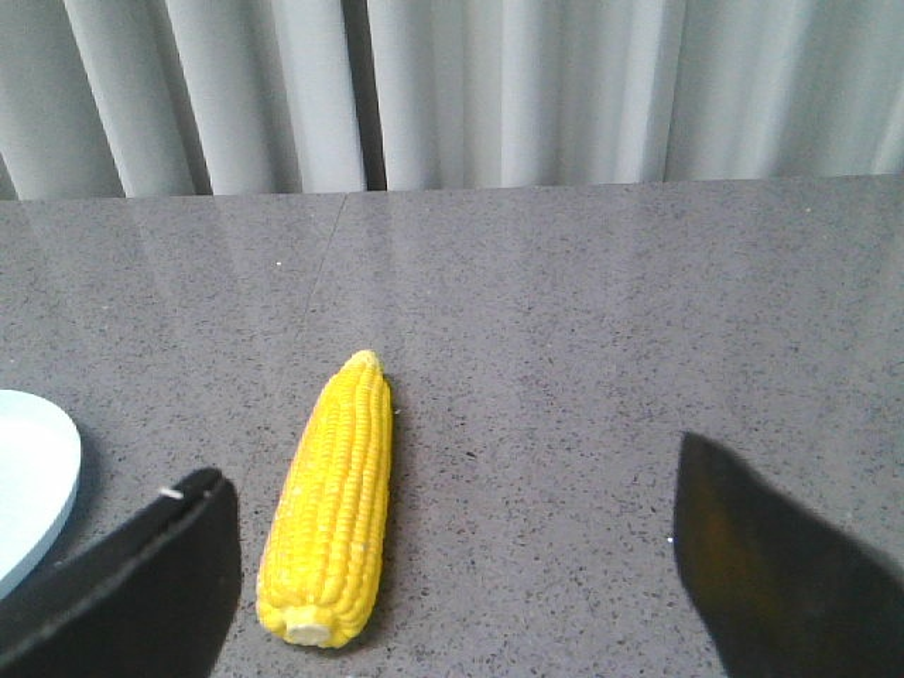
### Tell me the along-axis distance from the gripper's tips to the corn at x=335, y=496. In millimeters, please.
Something like 164 millimeters.

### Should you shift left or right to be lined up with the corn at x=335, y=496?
From what I can see, left.

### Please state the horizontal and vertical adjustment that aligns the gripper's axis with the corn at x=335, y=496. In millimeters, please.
Shift 54 millimeters left and 110 millimeters down.

